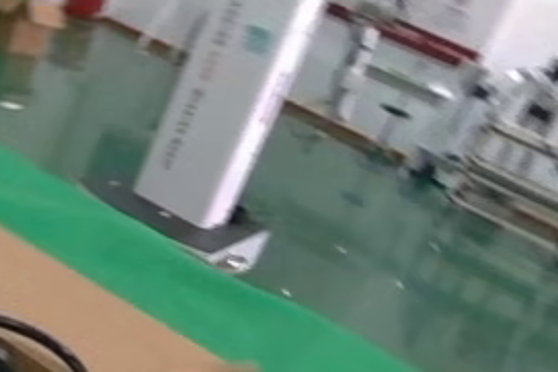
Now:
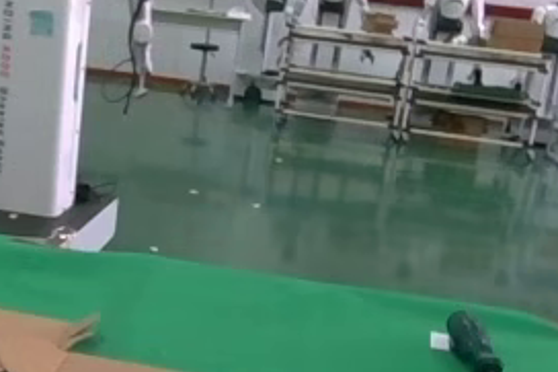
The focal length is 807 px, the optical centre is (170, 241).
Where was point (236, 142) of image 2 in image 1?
[395, 214]
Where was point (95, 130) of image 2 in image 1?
[262, 156]
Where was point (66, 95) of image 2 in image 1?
[255, 116]
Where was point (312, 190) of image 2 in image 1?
[456, 287]
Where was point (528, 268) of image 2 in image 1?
out of view
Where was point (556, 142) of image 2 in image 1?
out of view
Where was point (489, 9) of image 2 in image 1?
out of view
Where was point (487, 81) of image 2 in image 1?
out of view
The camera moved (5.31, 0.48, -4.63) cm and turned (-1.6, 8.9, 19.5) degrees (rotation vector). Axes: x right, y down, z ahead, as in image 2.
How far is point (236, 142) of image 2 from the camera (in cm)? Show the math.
Match in image 1: (395, 214)
Lens distortion: small
Corrected for the turn = (395, 214) rotated by (1.6, -8.9, -19.5) degrees = (242, 142)
Disparity in x = 242 - 236 = 6 px, too small to triangulate
Estimated depth ~ 548.6 cm
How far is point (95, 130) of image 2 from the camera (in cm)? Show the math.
Match in image 1: (262, 156)
Lens distortion: small
Corrected for the turn = (262, 156) rotated by (1.6, -8.9, -19.5) degrees = (101, 129)
Disparity in x = 101 - 95 = 6 px, too small to triangulate
Estimated depth ~ 533.8 cm
